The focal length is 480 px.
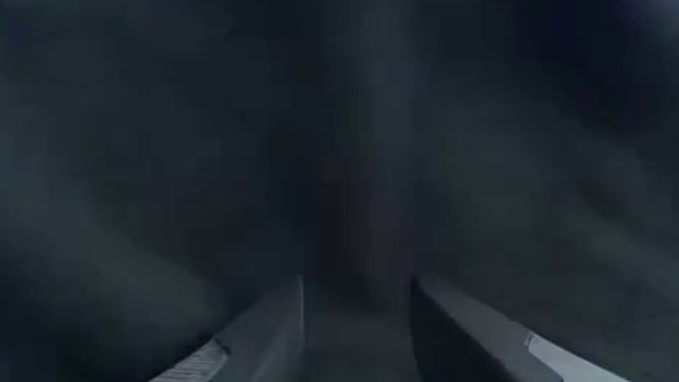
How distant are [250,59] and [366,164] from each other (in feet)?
0.14

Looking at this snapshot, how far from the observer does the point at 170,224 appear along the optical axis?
120 millimetres

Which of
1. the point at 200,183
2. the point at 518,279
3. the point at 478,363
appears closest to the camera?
the point at 478,363

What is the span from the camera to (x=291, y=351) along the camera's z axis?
80 millimetres

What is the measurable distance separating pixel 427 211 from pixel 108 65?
0.10 m

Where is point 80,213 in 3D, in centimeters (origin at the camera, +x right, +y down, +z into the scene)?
(-6.2, 0.5, 11.1)

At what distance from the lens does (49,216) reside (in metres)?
0.11

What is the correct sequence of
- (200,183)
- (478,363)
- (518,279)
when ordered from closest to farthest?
1. (478,363)
2. (200,183)
3. (518,279)

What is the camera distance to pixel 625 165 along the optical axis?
172 millimetres

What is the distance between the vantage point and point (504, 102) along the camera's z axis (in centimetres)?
16.1

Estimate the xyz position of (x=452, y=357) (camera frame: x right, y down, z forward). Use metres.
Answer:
(0.019, 0.029, 0.081)

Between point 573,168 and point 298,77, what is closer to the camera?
point 298,77

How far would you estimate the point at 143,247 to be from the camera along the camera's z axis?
11.6 centimetres

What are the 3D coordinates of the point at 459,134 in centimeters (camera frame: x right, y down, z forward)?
(3.8, -1.8, 15.4)

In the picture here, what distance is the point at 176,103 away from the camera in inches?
4.84

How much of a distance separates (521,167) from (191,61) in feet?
0.36

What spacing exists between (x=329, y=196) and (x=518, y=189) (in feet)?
0.22

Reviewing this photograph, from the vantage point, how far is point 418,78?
0.15 metres

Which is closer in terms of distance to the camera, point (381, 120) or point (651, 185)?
point (381, 120)

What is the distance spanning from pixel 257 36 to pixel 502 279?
0.10 metres

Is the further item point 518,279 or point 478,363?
point 518,279

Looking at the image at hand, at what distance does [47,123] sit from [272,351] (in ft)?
0.27

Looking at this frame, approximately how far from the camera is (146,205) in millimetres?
118
